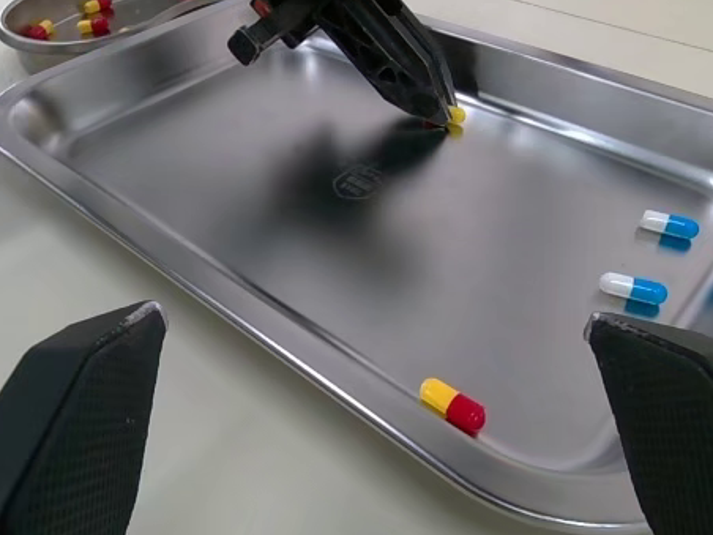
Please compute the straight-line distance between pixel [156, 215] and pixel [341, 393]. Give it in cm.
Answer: ~12.8 cm
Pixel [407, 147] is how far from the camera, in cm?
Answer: ~28.4 cm
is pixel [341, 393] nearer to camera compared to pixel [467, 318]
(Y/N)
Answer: Y
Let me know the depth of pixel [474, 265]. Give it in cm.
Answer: ~22.5 cm
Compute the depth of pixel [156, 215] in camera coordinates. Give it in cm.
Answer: ~24.4 cm
